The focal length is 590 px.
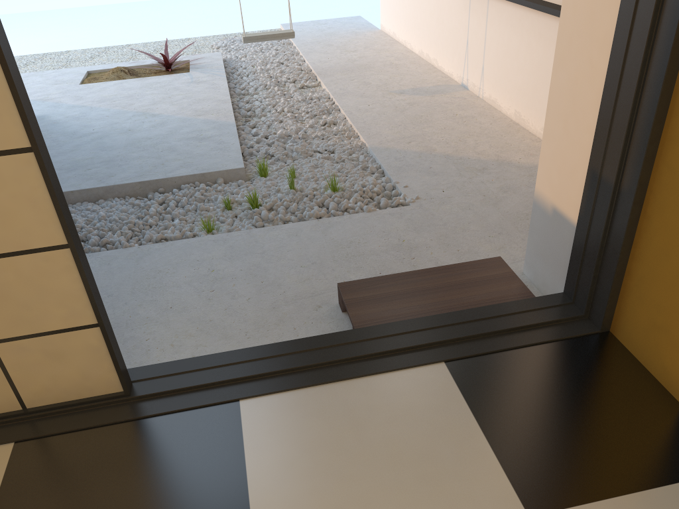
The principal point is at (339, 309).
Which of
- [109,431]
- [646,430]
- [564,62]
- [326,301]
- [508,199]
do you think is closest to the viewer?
[646,430]

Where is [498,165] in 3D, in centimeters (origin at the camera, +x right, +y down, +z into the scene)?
(95, -86, 349)

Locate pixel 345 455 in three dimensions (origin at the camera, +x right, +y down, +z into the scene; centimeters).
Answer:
(2, 40, 161)

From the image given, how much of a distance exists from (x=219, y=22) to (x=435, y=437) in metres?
12.5

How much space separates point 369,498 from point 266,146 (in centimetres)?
297

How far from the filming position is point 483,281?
232 cm

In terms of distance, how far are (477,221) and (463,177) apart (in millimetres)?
543

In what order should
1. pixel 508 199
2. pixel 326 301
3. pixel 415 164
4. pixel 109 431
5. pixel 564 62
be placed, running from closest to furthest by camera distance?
pixel 109 431, pixel 564 62, pixel 326 301, pixel 508 199, pixel 415 164

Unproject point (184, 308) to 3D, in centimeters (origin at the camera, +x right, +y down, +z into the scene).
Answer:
(-65, -1, 247)

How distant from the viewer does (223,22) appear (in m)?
12.1

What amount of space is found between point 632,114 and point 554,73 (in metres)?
0.51

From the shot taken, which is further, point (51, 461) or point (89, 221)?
point (89, 221)

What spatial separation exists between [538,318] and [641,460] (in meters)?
0.62

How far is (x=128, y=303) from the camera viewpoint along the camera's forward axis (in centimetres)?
252

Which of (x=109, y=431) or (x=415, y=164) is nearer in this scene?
(x=109, y=431)

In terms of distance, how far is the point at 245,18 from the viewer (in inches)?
484

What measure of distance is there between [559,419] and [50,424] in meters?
1.50

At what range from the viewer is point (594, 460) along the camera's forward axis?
1.54 meters

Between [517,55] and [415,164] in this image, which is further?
[517,55]

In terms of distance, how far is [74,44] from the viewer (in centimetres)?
1110

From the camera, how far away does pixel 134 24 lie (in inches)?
493

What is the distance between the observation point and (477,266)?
2409 millimetres

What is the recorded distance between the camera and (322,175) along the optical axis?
3.55 m
